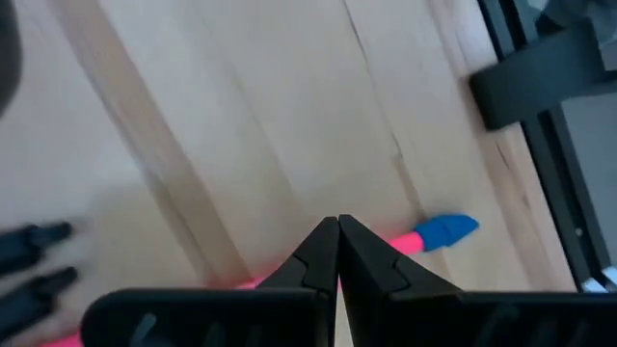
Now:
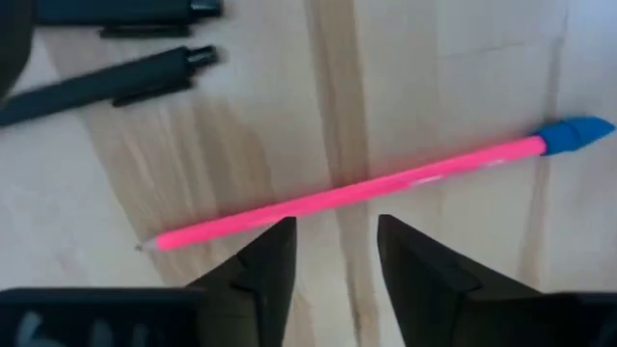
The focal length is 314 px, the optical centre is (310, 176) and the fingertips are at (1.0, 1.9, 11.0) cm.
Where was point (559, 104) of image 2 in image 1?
[422, 201]
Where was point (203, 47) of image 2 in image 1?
[61, 269]
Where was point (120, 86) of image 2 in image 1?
out of view
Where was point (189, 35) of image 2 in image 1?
[42, 262]
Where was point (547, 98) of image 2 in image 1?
[408, 198]
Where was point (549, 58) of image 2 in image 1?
[397, 170]
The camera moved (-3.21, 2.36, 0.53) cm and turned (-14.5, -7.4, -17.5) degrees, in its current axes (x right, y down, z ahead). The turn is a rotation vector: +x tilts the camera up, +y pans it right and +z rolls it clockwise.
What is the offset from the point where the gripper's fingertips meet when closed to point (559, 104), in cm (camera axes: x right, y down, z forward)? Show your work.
In image 1: (422, 201)
Lens distortion: small
With the camera's turn undone = (422, 201) rotated by (14.5, 7.4, 17.5) degrees = (468, 162)
Parallax in x = 468 - 559 = -91 px
Pixels from centre = 468 - 310 = 158 px
Depth = (focal length × move right - pixels from centre × move ahead) / parallax = (314 × (-3.21) - 158 × 0.53) / (-91) = (-1007.94 - 83.74) / (-91) = -1091.68 / (-91) = 12.0 cm
Right of the camera ≈ 9.7 cm
Down from the camera ≈ -2.8 cm
From the fingertips = (right, down, depth) - fingertips = (9.7, -2.8, 12.0) - (1.0, 1.9, 11.0) = (8.7, -4.7, 1.0) cm
Between the fingers? no
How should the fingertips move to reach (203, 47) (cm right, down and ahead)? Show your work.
In image 1: (61, 269)
Lens distortion: small
With the camera's turn undone = (61, 269) rotated by (14.5, 7.4, 17.5) degrees = (120, 119)
Parallax in x = 120 - 203 = -83 px
Pixels from centre = 120 - 310 = -190 px
Depth = (focal length × move right - pixels from centre × move ahead) / parallax = (314 × (-3.21) - (-190) × 0.53) / (-83) = (-1007.94 - (-100.7)) / (-83) = -907.24 / (-83) = 10.9 cm
Right of the camera = (x - centre x) × depth / focal length = (203 - 310) × 10.9 / 314 = -3.7 cm
Down from the camera = (y - centre y) × depth / focal length = (47 - 176) × 10.9 / 314 = -4.5 cm
From the fingertips = (right, down, depth) - fingertips = (-3.7, -4.5, 10.9) - (1.0, 1.9, 11.0) = (-4.7, -6.4, -0.1) cm
Between the fingers? no
